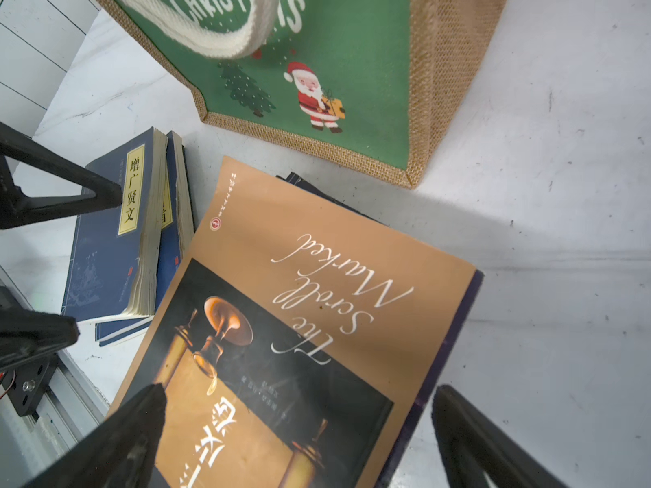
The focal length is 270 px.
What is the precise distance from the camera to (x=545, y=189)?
0.634 ft

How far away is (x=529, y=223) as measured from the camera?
0.19m

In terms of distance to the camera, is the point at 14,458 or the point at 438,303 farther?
the point at 14,458

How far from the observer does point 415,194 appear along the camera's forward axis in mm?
216

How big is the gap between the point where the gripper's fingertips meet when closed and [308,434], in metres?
0.04

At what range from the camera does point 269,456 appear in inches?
4.98

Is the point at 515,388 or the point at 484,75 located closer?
the point at 515,388

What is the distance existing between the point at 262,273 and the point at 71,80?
1.945 feet

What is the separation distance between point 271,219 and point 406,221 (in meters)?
0.11

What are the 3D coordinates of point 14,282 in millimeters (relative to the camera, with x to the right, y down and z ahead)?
(-464, 54, 359)

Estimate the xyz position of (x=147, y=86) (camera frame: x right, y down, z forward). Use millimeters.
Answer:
(-253, -210, 363)

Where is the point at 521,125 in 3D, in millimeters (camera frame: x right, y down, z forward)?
(136, -78, 207)

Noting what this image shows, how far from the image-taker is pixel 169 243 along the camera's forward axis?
0.824ft

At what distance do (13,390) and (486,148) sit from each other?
0.55 m

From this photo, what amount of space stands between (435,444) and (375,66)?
209 mm

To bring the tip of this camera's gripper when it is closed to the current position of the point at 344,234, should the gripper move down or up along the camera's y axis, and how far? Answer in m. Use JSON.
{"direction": "up", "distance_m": 0.055}

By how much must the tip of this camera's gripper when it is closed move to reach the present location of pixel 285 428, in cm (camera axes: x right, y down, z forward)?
(-1.0, 3.1, 3.3)

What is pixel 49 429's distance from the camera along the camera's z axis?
269 millimetres

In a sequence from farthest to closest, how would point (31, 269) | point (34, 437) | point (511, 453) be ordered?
1. point (31, 269)
2. point (34, 437)
3. point (511, 453)

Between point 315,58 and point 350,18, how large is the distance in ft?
0.13

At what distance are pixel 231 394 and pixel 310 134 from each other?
0.20m

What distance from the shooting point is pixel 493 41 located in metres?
0.23

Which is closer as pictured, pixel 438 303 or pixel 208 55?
pixel 438 303

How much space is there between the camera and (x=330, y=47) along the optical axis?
0.15 m

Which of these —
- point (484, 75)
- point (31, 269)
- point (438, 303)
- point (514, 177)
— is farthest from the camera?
point (31, 269)

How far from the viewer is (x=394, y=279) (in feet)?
0.42

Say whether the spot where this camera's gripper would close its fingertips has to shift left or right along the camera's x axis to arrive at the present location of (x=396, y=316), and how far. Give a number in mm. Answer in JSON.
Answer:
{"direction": "right", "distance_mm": 40}
